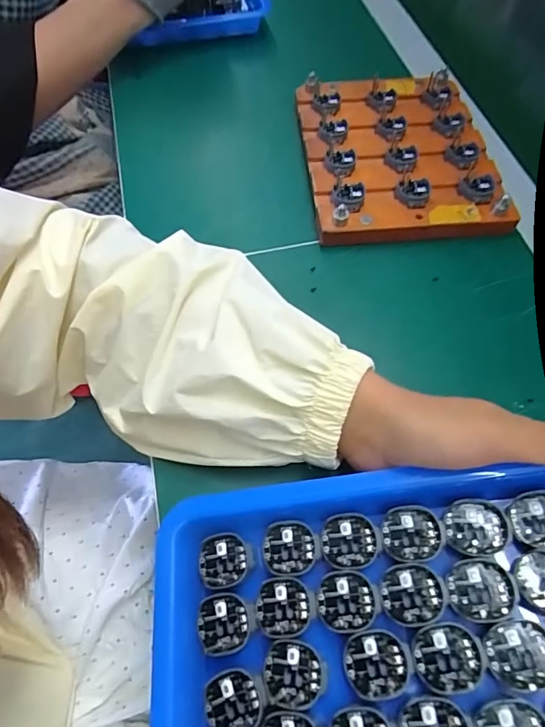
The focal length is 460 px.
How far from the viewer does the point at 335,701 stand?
0.20 metres

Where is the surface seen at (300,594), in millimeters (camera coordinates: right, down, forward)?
(13, 110, 220)

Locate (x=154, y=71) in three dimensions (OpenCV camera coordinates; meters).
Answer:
(-0.121, -0.301, 0.476)

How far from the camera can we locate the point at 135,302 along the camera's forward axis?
0.26m

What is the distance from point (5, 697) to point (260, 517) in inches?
9.13

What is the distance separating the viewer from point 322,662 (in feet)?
0.67

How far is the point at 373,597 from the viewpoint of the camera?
21.3 cm

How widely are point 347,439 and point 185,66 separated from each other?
0.45 meters

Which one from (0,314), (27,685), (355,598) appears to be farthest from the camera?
(27,685)

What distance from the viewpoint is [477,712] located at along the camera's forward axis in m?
0.19

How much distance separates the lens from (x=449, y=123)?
1.302 ft

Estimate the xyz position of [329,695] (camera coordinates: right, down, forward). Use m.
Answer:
(0.025, 0.144, 0.199)

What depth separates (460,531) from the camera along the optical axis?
21.9 centimetres

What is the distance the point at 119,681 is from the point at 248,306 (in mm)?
291

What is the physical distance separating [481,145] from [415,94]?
0.09 meters

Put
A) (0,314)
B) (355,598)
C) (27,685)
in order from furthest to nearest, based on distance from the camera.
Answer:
1. (27,685)
2. (0,314)
3. (355,598)

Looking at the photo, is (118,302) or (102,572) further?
(102,572)

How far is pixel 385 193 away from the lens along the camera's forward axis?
1.188 feet

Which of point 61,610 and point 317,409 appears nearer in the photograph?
point 317,409

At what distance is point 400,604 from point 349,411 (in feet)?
0.30

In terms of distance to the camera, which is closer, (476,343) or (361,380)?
(361,380)

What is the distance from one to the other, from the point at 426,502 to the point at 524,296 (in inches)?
7.39

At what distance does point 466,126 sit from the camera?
0.40 metres
